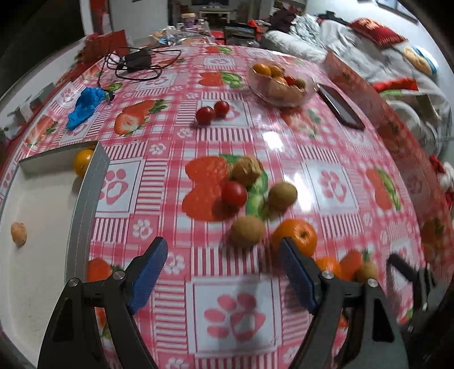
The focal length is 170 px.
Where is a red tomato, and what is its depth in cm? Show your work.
Location: (234, 193)
Edges: (222, 190), (246, 197)
Apparent size = sqrt((246 - 222)**2 + (197 - 190)**2) = 25 px
True size ~ 2.2 cm
Depth = focal length * true size / apparent size = 170 * 2.2 / 25 = 15.0 cm
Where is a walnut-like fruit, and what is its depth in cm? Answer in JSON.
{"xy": [247, 170], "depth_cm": 15.0}
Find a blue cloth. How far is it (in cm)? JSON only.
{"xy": [85, 105], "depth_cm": 22.0}
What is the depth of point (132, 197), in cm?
15.5
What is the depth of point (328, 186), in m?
0.177
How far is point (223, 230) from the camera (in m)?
0.146
